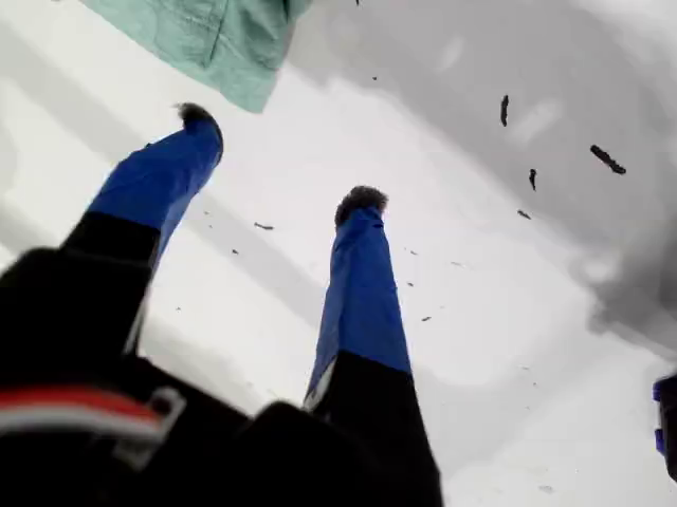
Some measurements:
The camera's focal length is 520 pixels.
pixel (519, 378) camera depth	30.9 cm
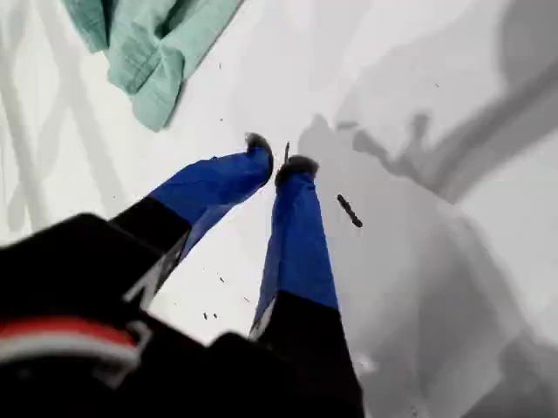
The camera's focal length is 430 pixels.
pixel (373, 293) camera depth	19.3 cm
